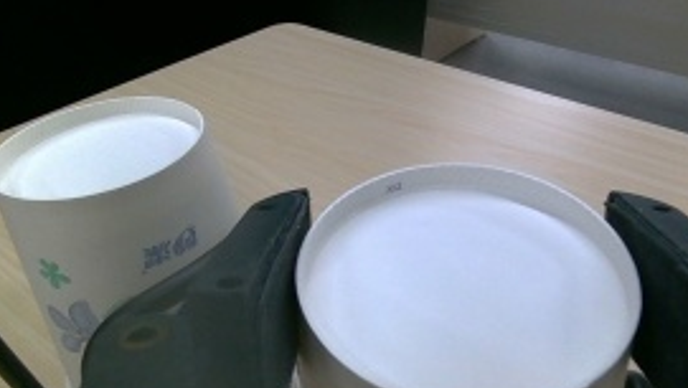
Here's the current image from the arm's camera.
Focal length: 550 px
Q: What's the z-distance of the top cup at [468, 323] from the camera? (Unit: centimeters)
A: 7.6 cm.
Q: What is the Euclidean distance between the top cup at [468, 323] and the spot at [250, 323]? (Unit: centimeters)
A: 3.0 cm.
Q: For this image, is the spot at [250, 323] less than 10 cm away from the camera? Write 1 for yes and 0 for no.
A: 1
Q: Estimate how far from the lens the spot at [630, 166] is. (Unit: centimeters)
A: 36.8 cm.
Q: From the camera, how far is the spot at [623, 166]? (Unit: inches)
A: 14.5 in.
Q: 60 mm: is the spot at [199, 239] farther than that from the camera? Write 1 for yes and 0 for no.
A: 1
